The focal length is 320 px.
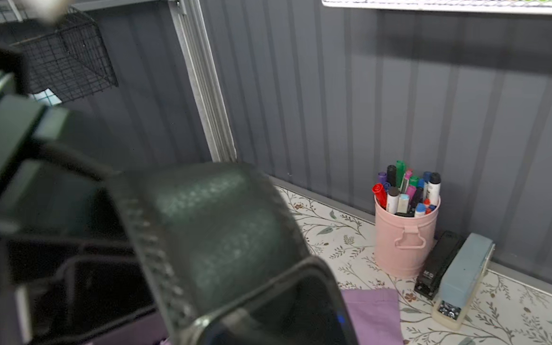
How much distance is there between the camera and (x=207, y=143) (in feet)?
2.800

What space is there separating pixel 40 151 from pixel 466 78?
451mm

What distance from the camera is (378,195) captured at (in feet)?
1.414

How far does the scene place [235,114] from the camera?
0.802 metres

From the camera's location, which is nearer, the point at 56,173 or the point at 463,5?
the point at 56,173

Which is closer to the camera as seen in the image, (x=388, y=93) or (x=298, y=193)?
(x=388, y=93)

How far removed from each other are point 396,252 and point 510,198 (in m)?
0.182

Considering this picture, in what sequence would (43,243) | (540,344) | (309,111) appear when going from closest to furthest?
(43,243), (540,344), (309,111)

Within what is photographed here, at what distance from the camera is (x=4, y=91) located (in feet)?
0.389

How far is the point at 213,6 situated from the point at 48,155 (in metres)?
0.669

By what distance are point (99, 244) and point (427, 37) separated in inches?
17.81

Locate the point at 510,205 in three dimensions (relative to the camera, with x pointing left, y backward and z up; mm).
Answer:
(-345, -418, -44)

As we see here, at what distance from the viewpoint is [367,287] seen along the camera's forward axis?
0.460m

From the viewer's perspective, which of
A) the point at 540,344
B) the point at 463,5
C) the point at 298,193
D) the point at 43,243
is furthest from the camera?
the point at 298,193

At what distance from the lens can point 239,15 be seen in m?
0.653

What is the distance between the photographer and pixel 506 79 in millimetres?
366

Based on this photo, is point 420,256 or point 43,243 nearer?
point 43,243

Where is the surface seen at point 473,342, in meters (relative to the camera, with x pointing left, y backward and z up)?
(-0.253, -0.359, -0.203)

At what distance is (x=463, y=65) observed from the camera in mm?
397

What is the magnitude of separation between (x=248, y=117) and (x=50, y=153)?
68.2 cm

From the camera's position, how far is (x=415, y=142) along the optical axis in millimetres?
491

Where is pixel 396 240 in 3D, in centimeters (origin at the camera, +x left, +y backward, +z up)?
(-17.0, -42.2, -8.9)

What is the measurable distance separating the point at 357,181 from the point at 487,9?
1.281 ft
